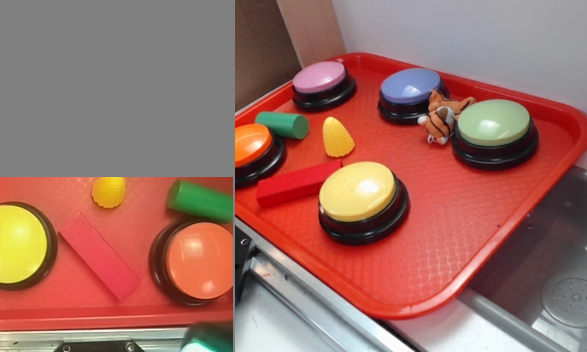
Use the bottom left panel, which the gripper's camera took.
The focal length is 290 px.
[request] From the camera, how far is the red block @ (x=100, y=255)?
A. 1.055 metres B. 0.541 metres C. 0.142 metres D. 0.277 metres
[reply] D.
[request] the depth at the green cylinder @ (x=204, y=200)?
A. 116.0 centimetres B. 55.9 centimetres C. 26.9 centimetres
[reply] C.
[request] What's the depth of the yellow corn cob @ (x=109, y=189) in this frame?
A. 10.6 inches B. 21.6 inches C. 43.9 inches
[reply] A.
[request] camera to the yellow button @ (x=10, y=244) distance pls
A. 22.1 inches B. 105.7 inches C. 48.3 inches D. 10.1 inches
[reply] D.
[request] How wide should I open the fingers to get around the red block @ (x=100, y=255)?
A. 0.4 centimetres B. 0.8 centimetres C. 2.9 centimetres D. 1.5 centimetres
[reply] C.
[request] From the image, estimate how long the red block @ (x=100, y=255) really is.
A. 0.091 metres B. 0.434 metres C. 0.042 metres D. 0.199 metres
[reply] A.
